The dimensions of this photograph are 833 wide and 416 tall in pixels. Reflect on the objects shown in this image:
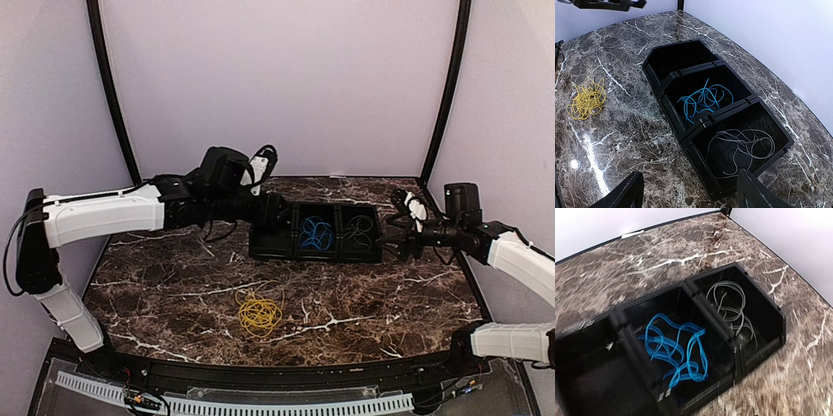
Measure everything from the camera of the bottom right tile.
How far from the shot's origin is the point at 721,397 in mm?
318

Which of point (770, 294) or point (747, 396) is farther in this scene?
point (770, 294)

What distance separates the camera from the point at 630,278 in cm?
41.9

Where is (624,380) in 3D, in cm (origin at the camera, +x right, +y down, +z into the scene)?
(-10.6, 10.4, 30.1)

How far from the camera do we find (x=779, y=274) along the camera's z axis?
532 millimetres

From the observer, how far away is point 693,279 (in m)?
0.341

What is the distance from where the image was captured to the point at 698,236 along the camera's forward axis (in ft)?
1.801

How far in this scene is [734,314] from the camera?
408 millimetres

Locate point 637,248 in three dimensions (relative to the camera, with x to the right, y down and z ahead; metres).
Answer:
(-0.133, -0.152, 0.477)

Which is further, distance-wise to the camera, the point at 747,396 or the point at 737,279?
the point at 737,279

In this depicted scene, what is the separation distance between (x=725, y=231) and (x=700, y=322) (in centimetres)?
38.5

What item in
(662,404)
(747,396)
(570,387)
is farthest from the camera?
(747,396)

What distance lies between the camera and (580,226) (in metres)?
0.412

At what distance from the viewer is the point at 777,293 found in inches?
19.14

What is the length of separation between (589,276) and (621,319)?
19.4 cm

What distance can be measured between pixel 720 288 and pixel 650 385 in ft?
0.795

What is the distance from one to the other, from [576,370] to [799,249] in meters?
0.663

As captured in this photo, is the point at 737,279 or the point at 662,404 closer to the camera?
the point at 662,404

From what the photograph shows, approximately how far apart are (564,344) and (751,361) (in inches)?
10.93

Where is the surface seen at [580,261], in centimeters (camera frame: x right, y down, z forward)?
(-25.5, -11.4, 41.9)

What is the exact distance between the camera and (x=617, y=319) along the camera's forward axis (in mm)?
272

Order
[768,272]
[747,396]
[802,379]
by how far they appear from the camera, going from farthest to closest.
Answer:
[768,272]
[802,379]
[747,396]

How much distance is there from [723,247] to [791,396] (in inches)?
15.70
